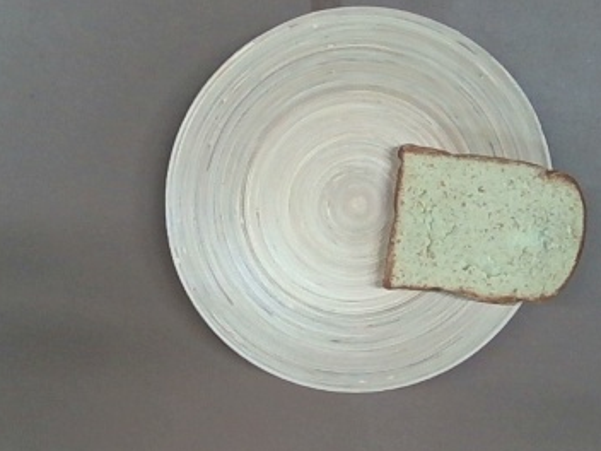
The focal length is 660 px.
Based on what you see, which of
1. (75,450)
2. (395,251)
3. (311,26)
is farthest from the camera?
(75,450)

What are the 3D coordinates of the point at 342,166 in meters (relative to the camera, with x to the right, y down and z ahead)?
(0.034, -0.048, 0.545)

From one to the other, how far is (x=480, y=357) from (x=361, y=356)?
4.46 inches

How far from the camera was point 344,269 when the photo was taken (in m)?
0.55

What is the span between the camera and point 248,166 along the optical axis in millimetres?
535

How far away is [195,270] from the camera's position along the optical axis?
1.715 feet

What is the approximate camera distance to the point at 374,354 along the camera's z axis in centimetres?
54.4

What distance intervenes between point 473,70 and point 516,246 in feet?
0.45

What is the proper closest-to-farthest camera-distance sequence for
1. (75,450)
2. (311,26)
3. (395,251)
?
1. (311,26)
2. (395,251)
3. (75,450)

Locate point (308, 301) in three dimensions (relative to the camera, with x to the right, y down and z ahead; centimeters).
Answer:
(0.6, 6.4, 55.1)

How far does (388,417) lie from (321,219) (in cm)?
18.8

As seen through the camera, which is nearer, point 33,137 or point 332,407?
point 33,137

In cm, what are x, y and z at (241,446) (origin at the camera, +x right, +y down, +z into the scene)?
(-5.3, 19.7, 58.1)

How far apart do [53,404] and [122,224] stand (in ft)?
0.56

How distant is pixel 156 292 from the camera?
0.56 m

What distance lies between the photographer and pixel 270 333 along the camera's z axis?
539 mm

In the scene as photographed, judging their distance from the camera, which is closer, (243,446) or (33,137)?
(33,137)

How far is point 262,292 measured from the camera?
21.38 inches

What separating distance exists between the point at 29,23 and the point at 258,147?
8.28 inches

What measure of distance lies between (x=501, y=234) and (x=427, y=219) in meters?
0.06

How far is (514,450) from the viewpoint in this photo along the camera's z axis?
1.927 ft

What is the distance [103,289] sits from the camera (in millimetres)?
559

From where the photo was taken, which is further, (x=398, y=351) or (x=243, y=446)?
(x=243, y=446)
